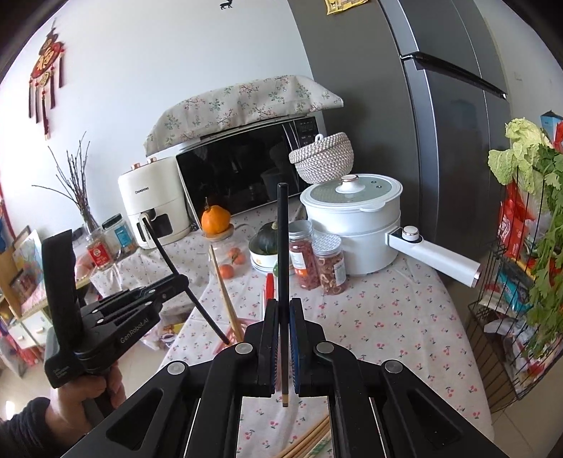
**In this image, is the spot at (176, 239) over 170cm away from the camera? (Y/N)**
N

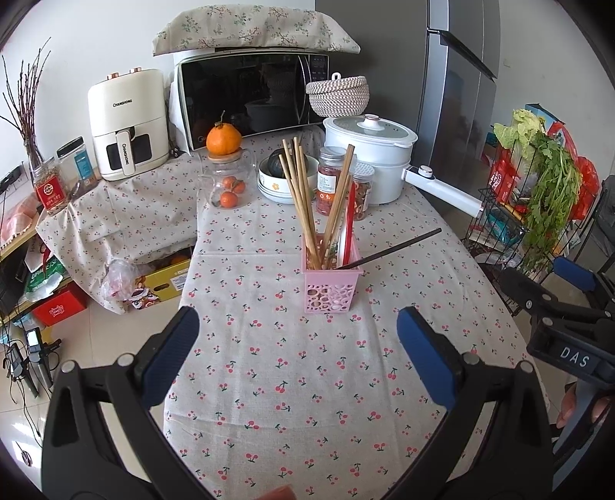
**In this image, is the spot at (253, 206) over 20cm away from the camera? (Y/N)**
Y

